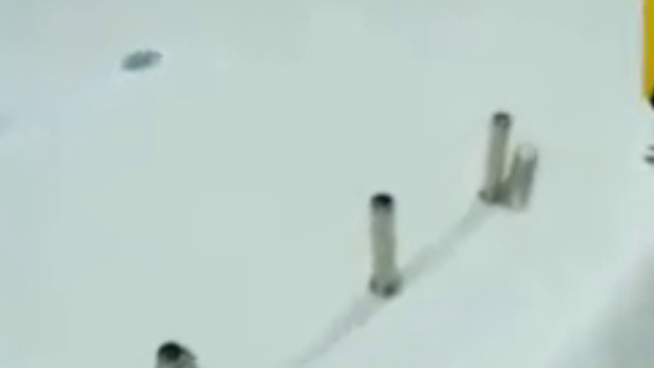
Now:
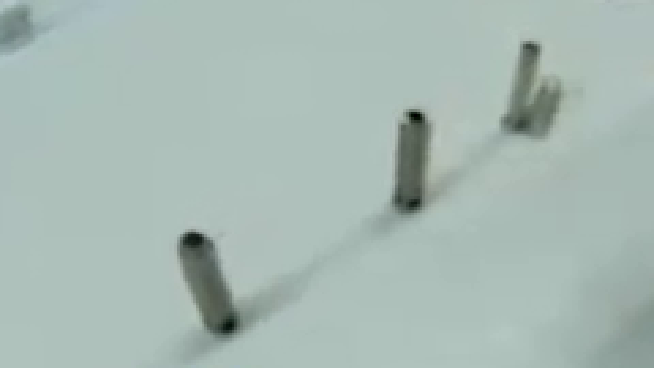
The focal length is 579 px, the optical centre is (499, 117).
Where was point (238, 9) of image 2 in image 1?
[196, 95]
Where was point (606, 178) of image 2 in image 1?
[589, 244]
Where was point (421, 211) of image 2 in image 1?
[399, 295]
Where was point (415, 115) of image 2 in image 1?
[383, 198]
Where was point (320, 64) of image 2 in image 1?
[283, 149]
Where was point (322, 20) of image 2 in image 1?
[283, 102]
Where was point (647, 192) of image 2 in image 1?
[632, 253]
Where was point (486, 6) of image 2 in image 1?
[448, 75]
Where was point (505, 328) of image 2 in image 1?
out of view
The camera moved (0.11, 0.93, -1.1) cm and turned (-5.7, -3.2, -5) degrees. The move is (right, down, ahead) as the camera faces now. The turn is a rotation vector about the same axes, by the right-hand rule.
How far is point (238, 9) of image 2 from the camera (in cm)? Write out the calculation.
In image 1: (196, 95)
Lens distortion: too large to triangulate
Depth ~ 42.6 cm
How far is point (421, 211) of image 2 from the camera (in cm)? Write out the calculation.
In image 1: (399, 295)
Lens distortion: too large to triangulate
Depth ~ 29.8 cm
